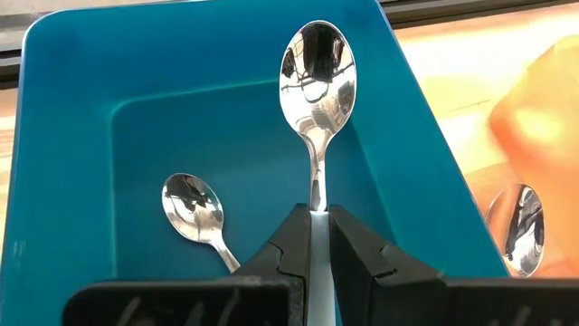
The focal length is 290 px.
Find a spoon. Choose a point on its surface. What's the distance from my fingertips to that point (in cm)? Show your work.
Where the fingertips would meet: at (319, 216), depth ≈ 11.0 cm
Spoon: at (192, 205), depth ≈ 17.0 cm
Forward = object depth - fingertip depth = 17.0 - 11.0 = 6.0 cm
Right of the fingertips ≈ -6.8 cm
Down from the fingertips ≈ 0.4 cm
Distance = √(forward² + right² + down²) = √(6.0² + (-6.8)² + 0.4²) = 9.1 cm
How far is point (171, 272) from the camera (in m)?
0.164
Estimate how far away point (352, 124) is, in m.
0.212
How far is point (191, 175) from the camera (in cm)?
17.8
